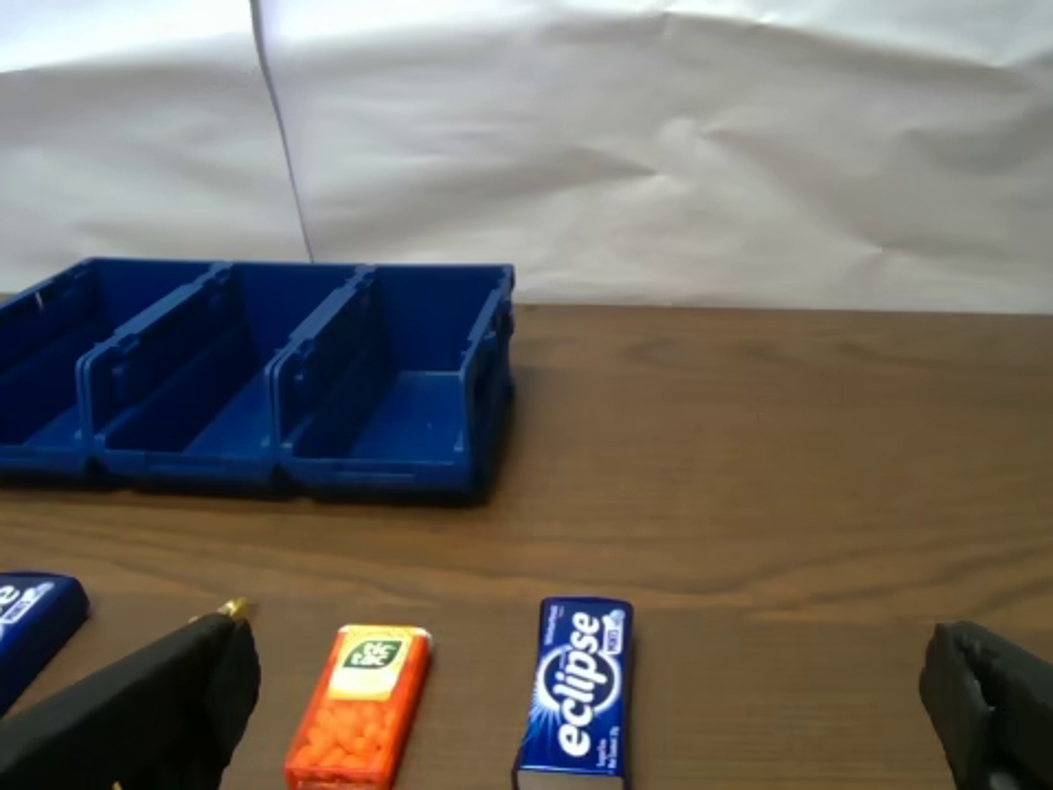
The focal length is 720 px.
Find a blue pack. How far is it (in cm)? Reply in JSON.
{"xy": [573, 692], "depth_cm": 25.1}
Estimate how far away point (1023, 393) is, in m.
0.500
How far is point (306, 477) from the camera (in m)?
0.368
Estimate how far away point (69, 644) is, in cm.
30.7
